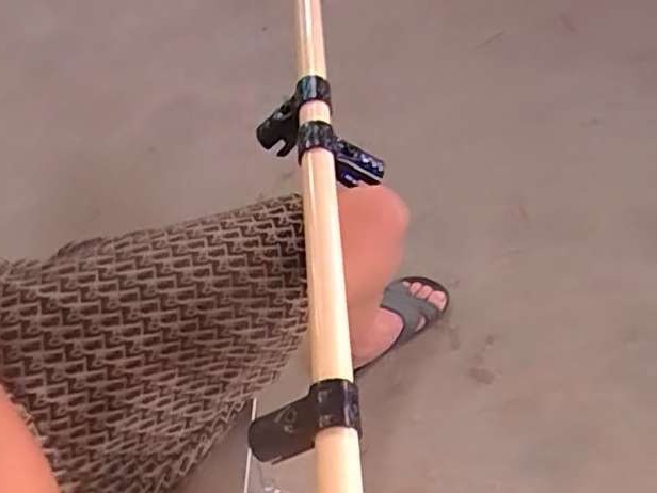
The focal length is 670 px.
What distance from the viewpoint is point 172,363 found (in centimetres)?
49.9

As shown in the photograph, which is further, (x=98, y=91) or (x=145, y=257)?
(x=98, y=91)

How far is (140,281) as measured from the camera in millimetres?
485

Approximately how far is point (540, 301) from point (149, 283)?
798 millimetres

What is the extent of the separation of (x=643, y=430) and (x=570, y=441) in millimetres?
147

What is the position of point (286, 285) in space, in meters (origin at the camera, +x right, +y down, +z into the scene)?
(-0.032, 0.030, 0.513)

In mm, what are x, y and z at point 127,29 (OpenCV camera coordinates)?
(-528, -570, 1758)

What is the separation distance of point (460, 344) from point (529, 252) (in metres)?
0.23

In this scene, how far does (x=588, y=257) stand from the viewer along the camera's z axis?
1.15 meters

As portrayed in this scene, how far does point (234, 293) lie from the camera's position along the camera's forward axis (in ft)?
1.66

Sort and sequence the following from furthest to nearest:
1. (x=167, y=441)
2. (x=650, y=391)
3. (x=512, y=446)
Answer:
(x=650, y=391)
(x=512, y=446)
(x=167, y=441)

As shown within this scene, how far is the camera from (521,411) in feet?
3.17

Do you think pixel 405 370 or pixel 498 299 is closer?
pixel 405 370

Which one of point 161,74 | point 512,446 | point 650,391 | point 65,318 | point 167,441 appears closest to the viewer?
point 65,318

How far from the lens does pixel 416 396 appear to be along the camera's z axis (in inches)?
39.41

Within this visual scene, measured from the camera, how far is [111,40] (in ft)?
5.83

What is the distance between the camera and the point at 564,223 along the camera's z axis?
1.20 m

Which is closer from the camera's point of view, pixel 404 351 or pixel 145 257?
pixel 145 257

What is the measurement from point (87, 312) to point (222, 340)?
0.327 ft

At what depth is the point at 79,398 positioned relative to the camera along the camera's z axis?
47.6 cm

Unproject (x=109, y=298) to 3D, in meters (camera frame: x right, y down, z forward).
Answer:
(-0.156, 0.037, 0.476)

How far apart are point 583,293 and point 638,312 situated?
3.56 inches

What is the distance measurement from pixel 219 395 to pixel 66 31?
5.196ft
